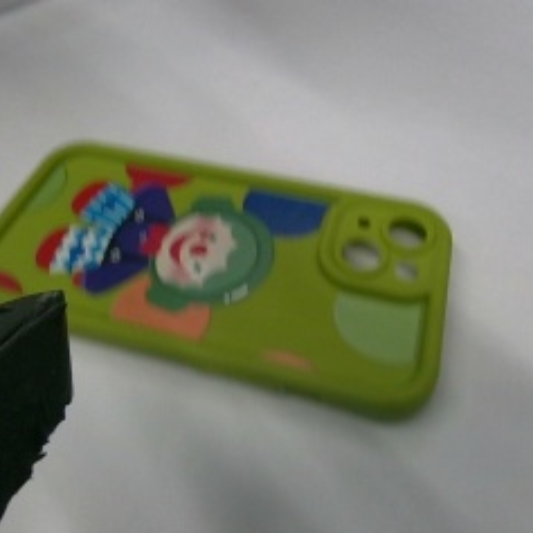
How long does the green printed case measure from end to end, in cm? Return JSON.

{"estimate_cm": 14.9}

